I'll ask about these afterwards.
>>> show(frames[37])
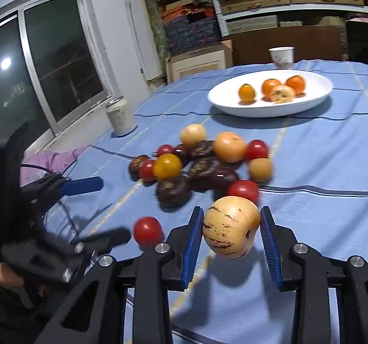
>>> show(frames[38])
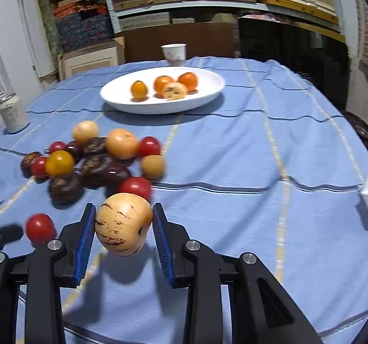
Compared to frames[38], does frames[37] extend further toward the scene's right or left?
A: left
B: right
A
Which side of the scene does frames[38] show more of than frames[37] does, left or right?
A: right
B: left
A
